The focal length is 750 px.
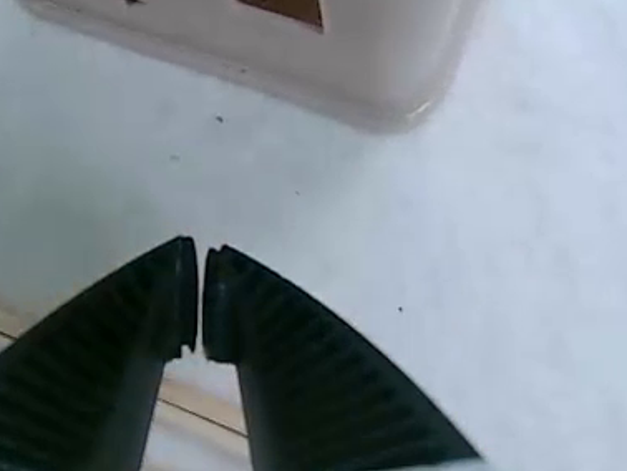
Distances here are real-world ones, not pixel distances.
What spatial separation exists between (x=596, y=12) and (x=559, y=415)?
112 mm

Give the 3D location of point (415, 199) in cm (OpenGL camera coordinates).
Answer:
(2.9, 1.0, -21.9)

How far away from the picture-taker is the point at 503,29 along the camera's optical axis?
22.4 centimetres

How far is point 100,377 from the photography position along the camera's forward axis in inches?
3.93

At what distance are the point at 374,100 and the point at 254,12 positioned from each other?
2.04 inches

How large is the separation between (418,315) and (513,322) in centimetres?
2.4

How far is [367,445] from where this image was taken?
0.092m

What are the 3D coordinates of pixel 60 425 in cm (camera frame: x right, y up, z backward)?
(-3.0, -2.3, -9.1)

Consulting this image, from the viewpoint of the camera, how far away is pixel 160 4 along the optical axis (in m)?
0.191

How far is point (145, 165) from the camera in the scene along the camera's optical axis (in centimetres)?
22.8

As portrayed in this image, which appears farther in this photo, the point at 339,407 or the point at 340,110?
the point at 340,110

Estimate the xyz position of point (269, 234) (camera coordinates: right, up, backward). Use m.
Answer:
(-0.013, 0.000, -0.222)

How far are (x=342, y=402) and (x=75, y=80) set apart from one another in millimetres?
172

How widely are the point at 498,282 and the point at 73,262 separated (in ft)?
0.405

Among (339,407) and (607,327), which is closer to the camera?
(339,407)

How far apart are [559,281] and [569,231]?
14 mm

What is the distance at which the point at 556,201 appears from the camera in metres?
0.216

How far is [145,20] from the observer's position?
0.694ft

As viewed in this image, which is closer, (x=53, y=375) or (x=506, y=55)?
(x=53, y=375)

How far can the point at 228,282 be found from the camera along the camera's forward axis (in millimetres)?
129

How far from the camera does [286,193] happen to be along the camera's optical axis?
0.731 feet
